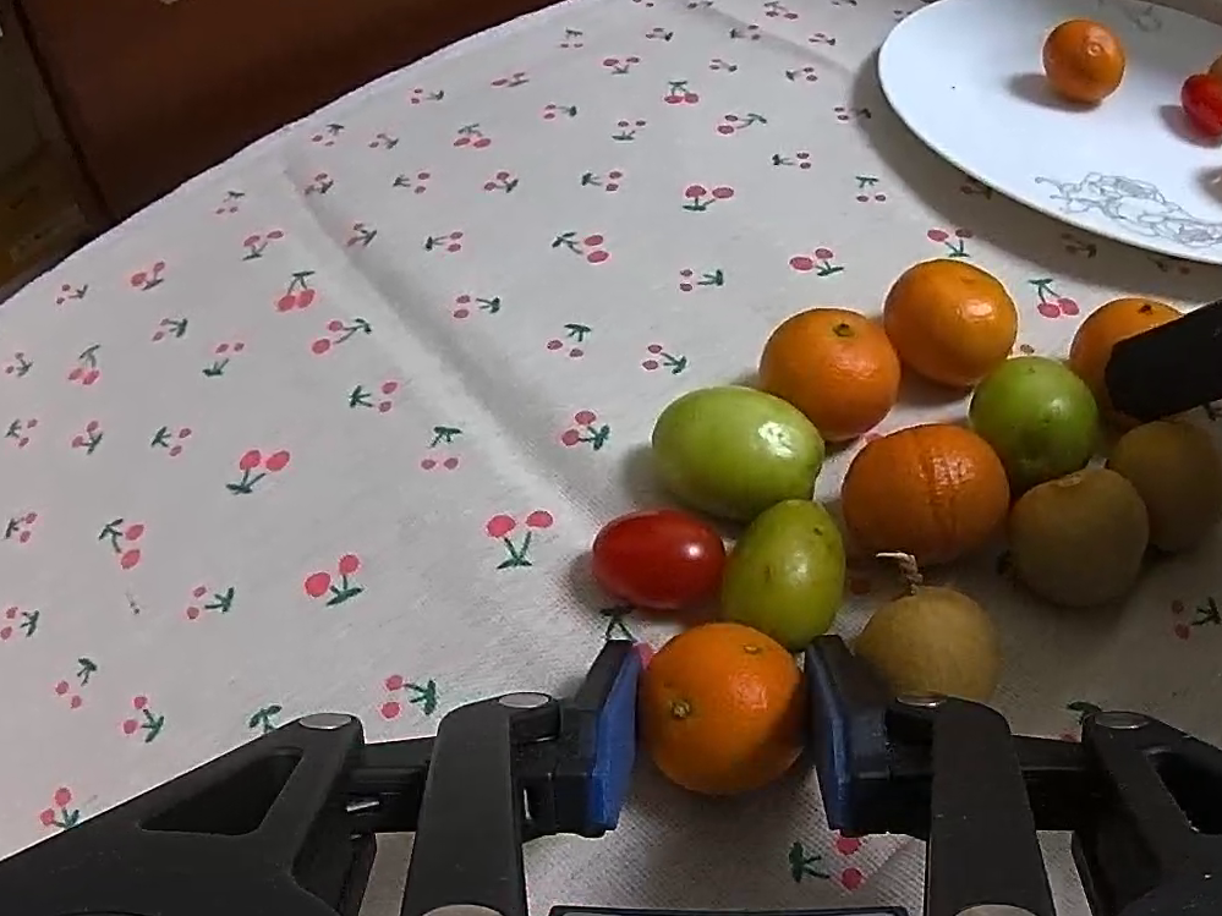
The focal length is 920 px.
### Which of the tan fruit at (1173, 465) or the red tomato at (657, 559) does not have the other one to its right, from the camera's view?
the tan fruit

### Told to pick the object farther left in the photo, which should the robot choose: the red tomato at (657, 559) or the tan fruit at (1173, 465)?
the red tomato

